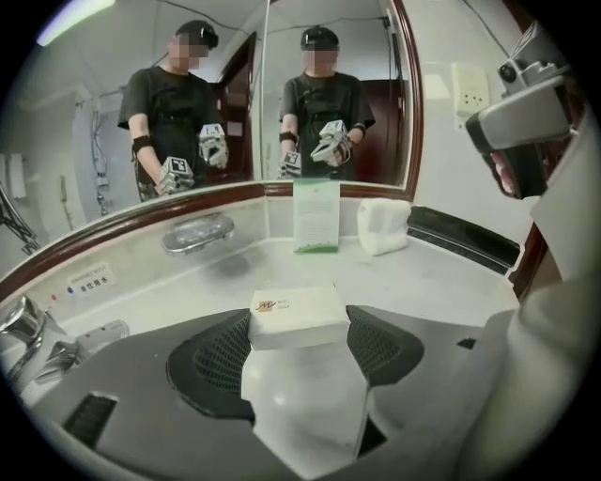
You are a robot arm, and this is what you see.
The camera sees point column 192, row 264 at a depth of 22.8 cm.
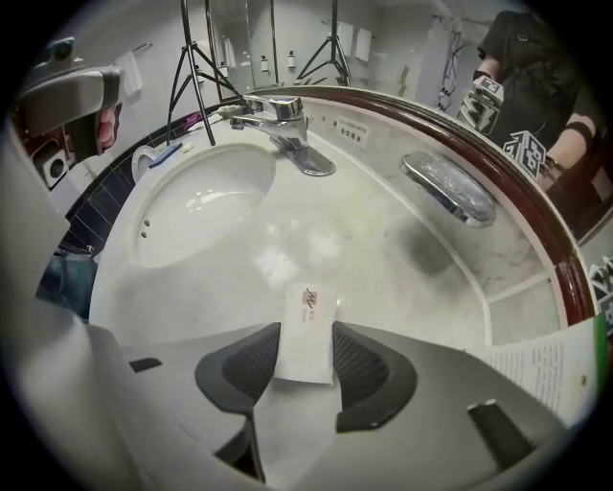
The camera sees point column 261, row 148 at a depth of 31.6 cm.
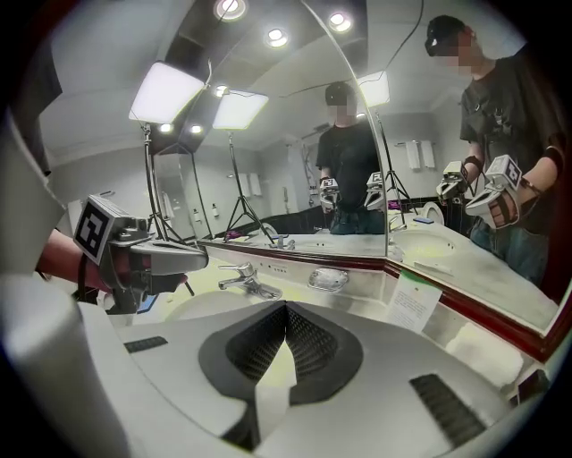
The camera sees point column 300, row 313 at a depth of 8.4 cm.
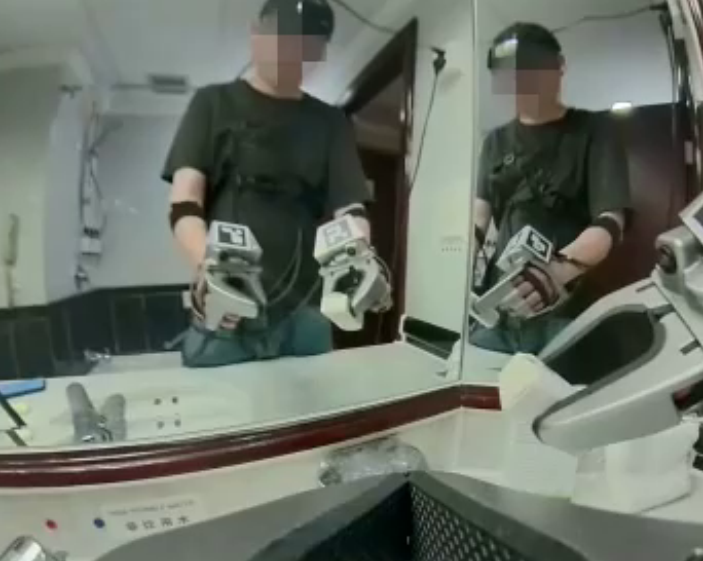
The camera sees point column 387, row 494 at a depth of 8.3 cm.
